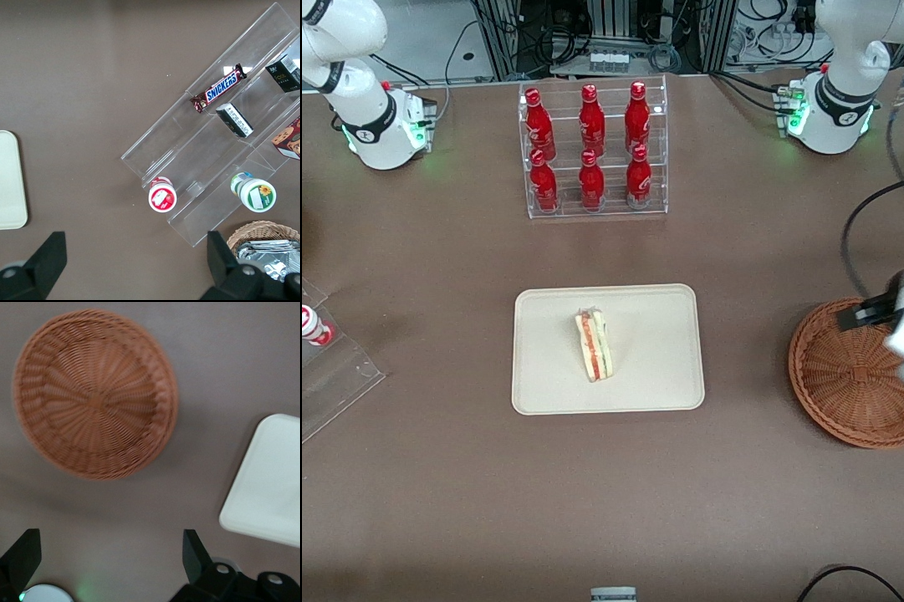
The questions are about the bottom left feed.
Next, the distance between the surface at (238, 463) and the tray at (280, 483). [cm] approx 9.7 centimeters
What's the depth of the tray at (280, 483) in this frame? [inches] Looks like 20.1 inches.
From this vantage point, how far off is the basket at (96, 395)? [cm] I'd estimate 45.4 centimeters.
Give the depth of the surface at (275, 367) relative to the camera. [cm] Its depth is about 43.7 centimeters.
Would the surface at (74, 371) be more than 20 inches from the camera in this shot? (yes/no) No.
